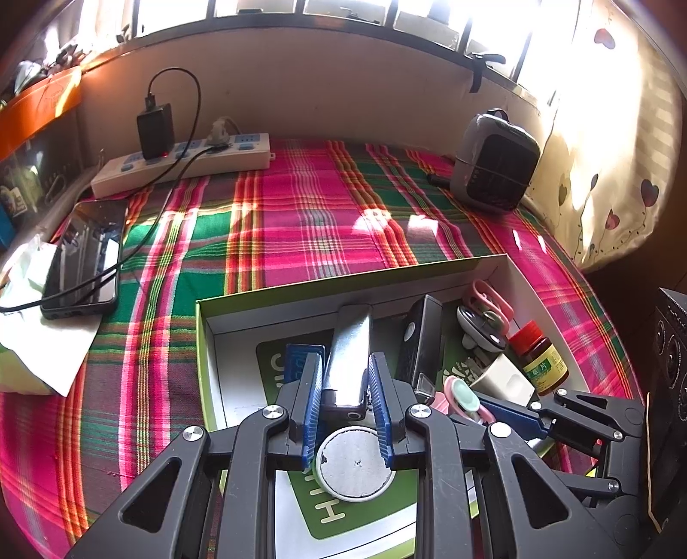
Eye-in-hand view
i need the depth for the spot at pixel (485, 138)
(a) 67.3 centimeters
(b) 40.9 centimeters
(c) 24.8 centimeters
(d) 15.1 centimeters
c
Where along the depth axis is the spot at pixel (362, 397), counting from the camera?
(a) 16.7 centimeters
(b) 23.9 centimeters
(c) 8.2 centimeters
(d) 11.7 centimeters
d
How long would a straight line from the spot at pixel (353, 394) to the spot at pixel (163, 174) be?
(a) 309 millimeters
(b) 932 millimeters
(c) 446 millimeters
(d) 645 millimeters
a
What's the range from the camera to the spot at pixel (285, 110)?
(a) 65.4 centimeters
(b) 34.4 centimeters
b
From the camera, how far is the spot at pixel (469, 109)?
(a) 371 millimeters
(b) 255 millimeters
a
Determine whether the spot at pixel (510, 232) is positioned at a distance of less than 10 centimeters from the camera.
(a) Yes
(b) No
b
